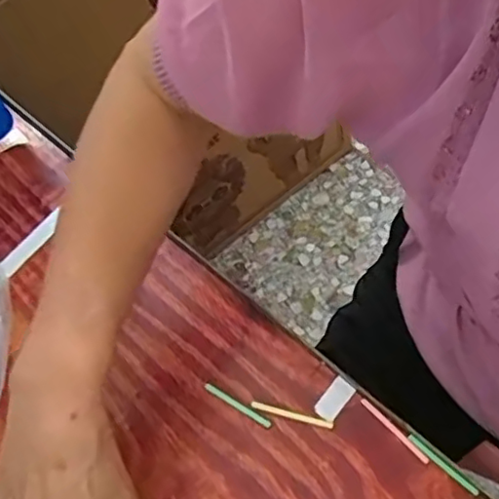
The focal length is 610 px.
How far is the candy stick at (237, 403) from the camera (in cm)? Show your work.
Opposite edges: (205, 384), (271, 426)
True size ≈ 5.7 cm
Size in pixels = √((271 − 205)² + (426 − 384)²) = 78 px
Distance = focal length × true size ÷ size in pixels = 610 × 5.7 ÷ 78 = 44.6 cm
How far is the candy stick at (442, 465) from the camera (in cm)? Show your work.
Opposite edges: (409, 434), (478, 495)
True size ≈ 6.2 cm
Size in pixels = √((478 − 409)² + (495 − 434)²) = 92 px
Distance = focal length × true size ÷ size in pixels = 610 × 6.2 ÷ 92 = 41.1 cm
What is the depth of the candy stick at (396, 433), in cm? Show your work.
Opposite edges: (361, 398), (428, 463)
True size ≈ 6.5 cm
Size in pixels = √((428 − 361)² + (463 − 398)²) = 93 px
Distance = focal length × true size ÷ size in pixels = 610 × 6.5 ÷ 93 = 42.6 cm
